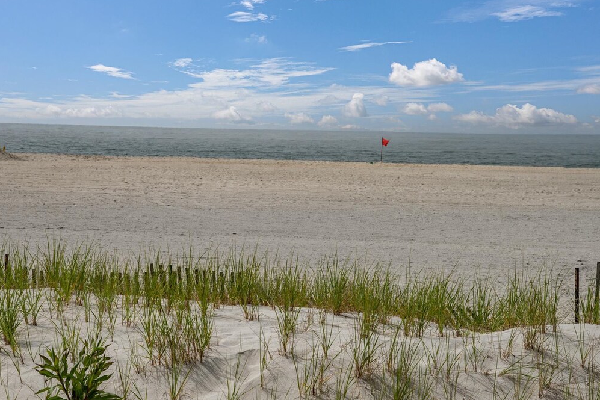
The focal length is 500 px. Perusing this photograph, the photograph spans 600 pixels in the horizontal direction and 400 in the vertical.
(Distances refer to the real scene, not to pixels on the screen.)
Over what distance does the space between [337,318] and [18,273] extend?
133 inches

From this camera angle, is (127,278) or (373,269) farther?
(373,269)

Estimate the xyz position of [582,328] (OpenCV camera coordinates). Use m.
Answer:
(2.57, 1.17, 4.57)

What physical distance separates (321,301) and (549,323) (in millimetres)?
2119

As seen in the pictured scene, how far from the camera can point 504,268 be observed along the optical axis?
8372 millimetres

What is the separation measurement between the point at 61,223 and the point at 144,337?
8951mm

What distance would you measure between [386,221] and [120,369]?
992cm

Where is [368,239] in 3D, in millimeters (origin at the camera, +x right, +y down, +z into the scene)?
(1423, 830, 10505)

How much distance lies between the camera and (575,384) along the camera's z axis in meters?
3.67

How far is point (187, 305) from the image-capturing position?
4.05 metres

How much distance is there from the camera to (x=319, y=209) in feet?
47.4

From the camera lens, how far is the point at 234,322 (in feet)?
14.9

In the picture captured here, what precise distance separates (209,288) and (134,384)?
6.87ft

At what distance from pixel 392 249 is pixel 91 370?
23.2 feet

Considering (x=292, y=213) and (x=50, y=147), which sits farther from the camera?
(x=50, y=147)

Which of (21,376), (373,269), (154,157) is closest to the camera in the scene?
(21,376)

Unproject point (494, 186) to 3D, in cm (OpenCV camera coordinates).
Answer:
(808, -55, 2081)

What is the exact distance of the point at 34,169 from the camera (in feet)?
78.3

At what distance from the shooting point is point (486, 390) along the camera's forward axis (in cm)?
357

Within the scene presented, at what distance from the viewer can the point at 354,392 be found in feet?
11.4

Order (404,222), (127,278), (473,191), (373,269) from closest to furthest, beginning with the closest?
1. (127,278)
2. (373,269)
3. (404,222)
4. (473,191)

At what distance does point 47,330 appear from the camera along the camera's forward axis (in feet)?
13.7

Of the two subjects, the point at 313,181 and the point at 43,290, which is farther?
the point at 313,181
